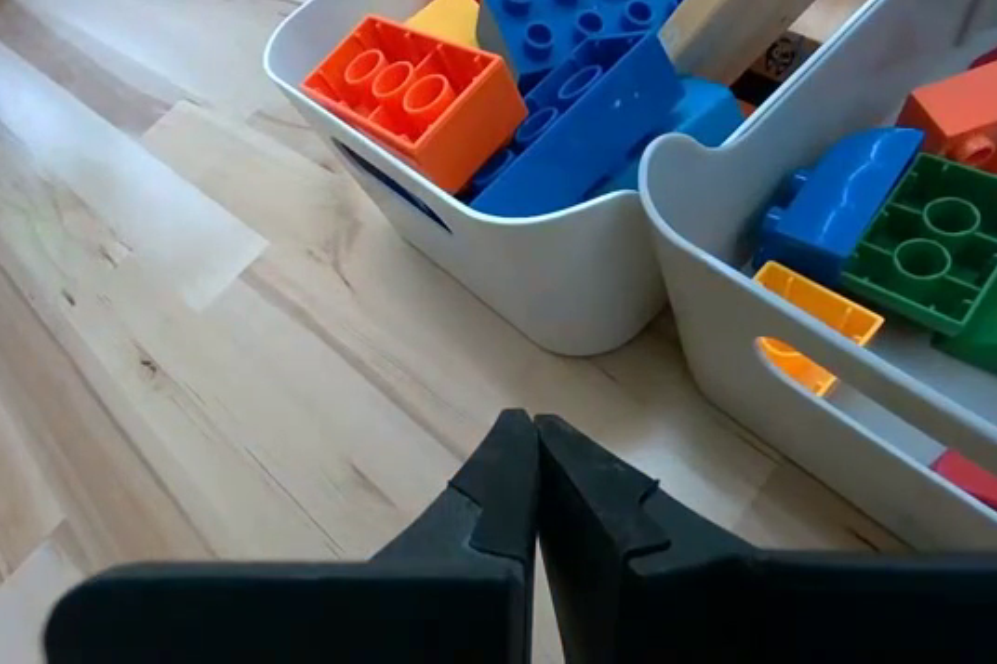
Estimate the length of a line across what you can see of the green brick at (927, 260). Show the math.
Physical size ≈ 4.6 cm
Edge pixels: (895, 311), (983, 173)
Size in the image = √((983 - 895)² + (311 - 173)²) = 164 px
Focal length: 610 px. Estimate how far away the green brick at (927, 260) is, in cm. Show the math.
Distance = focal length × physical size / size in the image = 610 × 4.6 / 164 = 17.1 cm
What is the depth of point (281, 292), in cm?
25.3
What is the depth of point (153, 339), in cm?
26.2
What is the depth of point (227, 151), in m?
0.314
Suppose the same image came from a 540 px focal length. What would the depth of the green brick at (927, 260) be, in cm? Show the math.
Distance = focal length × physical size / size in the image = 540 × 4.6 / 164 = 15.1 cm
